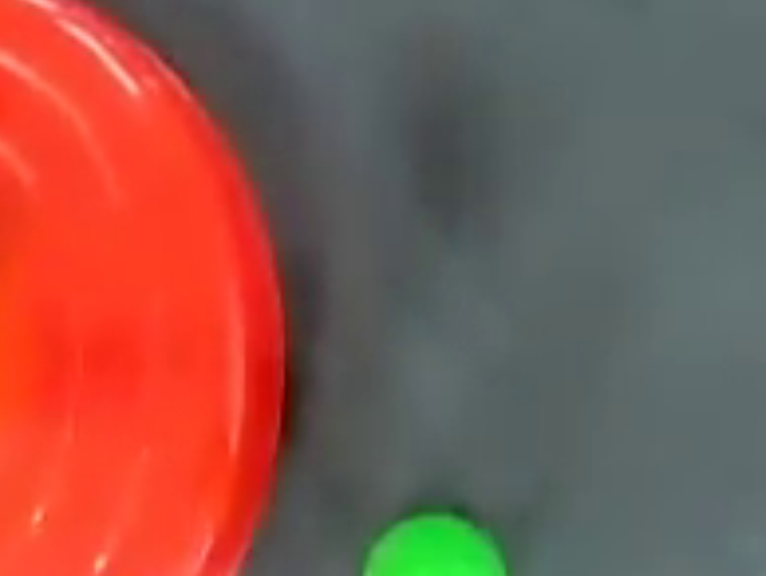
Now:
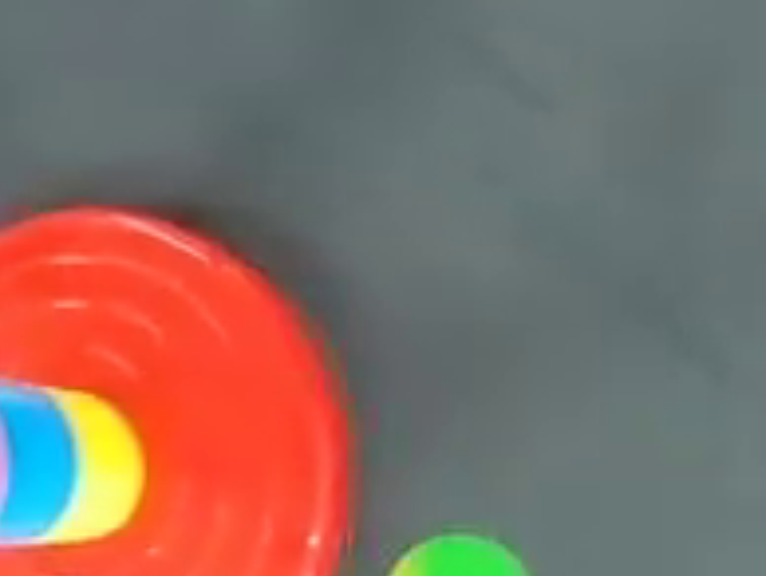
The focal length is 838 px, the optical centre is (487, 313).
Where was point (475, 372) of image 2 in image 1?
[482, 194]
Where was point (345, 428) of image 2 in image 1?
[274, 278]
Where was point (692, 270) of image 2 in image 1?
out of view
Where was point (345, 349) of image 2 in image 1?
[279, 159]
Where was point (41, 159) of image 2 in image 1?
out of view
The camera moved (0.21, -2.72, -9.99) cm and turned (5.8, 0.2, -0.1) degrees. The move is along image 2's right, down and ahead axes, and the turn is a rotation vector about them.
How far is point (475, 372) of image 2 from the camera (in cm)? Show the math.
Match in image 1: (482, 194)
Lens distortion: small
With the camera's turn undone = (482, 194) rotated by (-5.8, -0.2, 0.1) degrees = (479, 280)
Parallax in y = 280 − 372 = -92 px
Pixels from centre = 280 − 313 = -33 px
Depth = (focal length × move down − pixels from centre × move ahead) ÷ parallax = (838 × (-2.72) − (-33) × (-9.99)) ÷ (-92) = (-2279.36 − 329.67) ÷ (-92) = -2609.03 ÷ (-92) = 28.4 cm
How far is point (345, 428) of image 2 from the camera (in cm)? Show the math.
Match in image 1: (274, 278)
Lens distortion: small
With the camera's turn undone = (274, 278) rotated by (-5.8, -0.2, 0.1) degrees = (271, 363)
Parallax in x = 271 − 345 = -74 px
Pixels from centre = 271 − 487 = -216 px
Depth = (focal length × move right − pixels from centre × move ahead) ÷ parallax = (838 × 0.21 − (-216) × (-9.99)) ÷ (-74) = (175.98 − 2157.84) ÷ (-74) = -1981.86 ÷ (-74) = 26.8 cm
